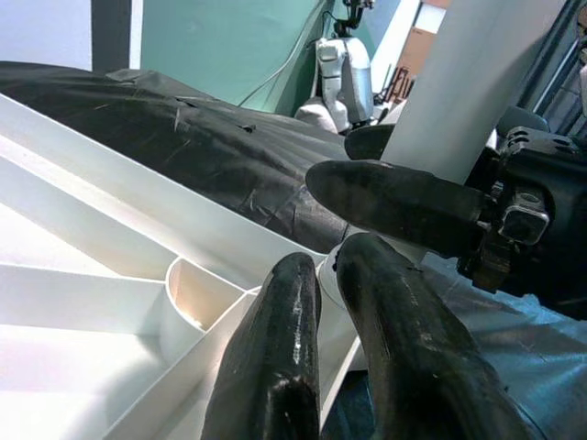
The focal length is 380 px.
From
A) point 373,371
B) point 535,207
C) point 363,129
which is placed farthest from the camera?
point 363,129

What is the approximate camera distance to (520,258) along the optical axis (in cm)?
12.9

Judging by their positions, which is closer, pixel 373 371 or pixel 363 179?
pixel 373 371

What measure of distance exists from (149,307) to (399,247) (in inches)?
4.32

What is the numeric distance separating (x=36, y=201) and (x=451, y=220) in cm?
21.1

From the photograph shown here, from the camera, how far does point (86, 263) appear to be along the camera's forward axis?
0.637 ft

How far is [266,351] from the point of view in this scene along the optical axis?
2.41 inches

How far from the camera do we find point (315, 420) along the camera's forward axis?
6.1cm

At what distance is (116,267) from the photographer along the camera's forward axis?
19.2 cm

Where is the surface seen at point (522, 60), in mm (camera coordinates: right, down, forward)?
(81, -57, 133)

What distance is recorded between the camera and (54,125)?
24.0cm

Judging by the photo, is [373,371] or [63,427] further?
[63,427]

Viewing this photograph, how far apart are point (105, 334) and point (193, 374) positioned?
0.051 meters

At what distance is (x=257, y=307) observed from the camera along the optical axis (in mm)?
75

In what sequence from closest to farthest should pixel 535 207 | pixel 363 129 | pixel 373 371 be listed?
pixel 373 371
pixel 535 207
pixel 363 129

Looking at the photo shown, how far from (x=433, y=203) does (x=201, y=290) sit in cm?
10.9

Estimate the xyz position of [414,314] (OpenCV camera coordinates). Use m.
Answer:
(0.020, 0.016, 0.064)

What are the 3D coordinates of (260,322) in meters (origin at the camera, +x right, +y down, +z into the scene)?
(-0.007, 0.019, 0.068)

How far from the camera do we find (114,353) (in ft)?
0.518

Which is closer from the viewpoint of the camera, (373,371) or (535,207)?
(373,371)

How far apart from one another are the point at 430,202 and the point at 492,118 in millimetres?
41

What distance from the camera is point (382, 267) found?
0.254 ft
